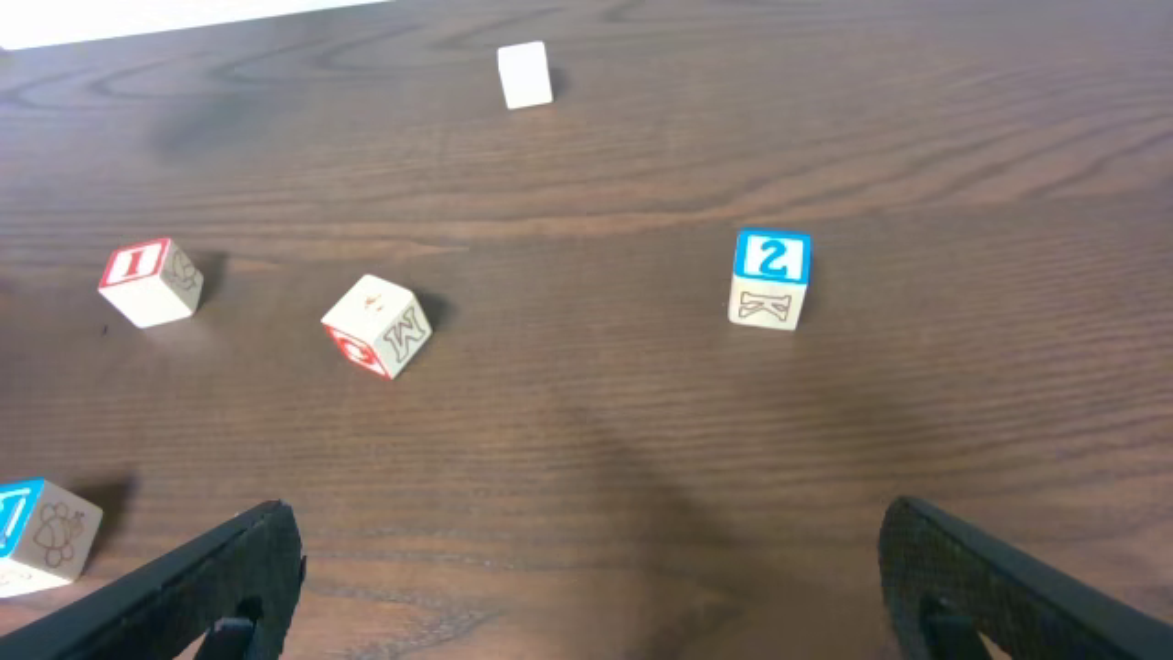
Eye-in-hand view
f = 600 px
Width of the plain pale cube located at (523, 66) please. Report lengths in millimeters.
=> around 32 millimeters
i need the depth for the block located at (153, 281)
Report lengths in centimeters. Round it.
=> around 29 centimeters
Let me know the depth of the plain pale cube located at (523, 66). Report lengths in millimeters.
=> around 386 millimeters
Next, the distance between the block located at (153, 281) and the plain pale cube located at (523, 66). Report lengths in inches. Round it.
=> around 10 inches
